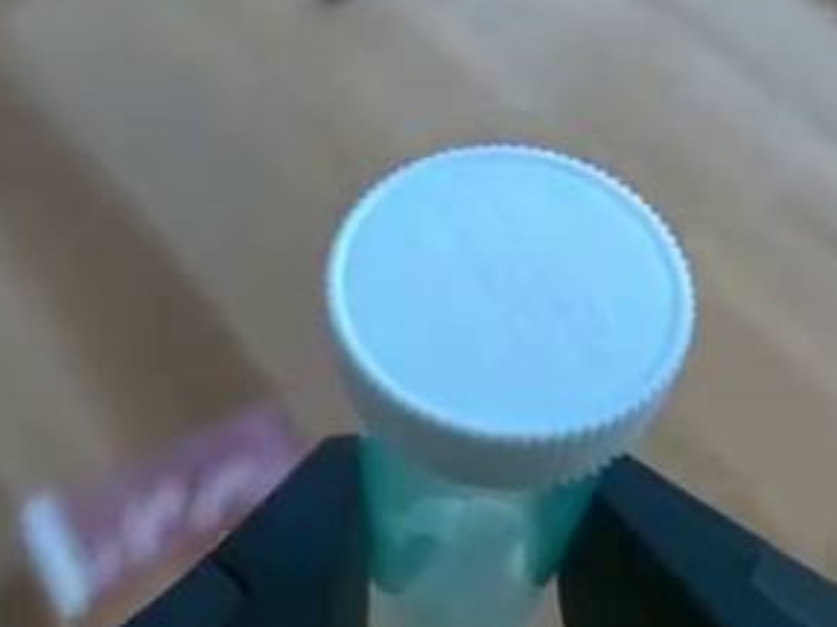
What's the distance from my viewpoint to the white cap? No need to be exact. 7 centimetres
